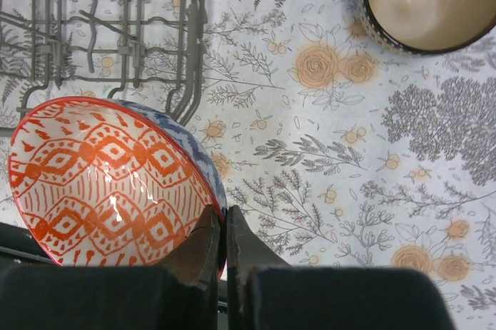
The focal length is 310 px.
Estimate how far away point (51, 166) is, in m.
0.163
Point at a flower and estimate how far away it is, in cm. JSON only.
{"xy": [412, 256], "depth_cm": 30.9}
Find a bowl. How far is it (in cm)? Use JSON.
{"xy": [417, 26], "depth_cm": 29.0}
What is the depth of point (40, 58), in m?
0.323
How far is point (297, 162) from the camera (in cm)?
31.1
